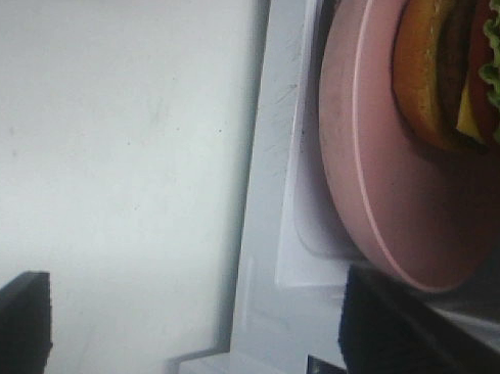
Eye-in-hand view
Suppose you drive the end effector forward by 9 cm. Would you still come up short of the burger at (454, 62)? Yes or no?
yes

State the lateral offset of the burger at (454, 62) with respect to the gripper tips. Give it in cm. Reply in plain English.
For the fingers to line up with the burger at (454, 62), the hand should shift 14.2 cm right.

